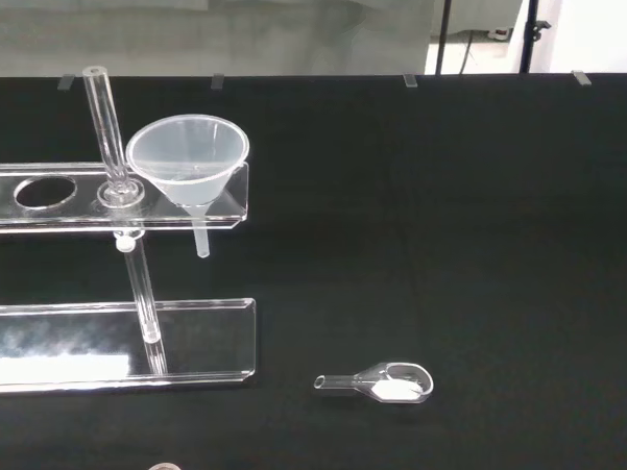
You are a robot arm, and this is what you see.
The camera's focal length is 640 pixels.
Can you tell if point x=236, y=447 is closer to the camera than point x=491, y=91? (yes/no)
yes
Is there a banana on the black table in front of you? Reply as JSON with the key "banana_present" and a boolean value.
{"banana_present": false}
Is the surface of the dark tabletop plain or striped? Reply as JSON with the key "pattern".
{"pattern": "plain"}
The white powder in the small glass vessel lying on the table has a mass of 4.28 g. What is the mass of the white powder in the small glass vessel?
The white powder has a mass of 4.28 g.
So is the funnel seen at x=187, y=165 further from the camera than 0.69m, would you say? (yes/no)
no
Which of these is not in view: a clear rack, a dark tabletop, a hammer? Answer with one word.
Hammer
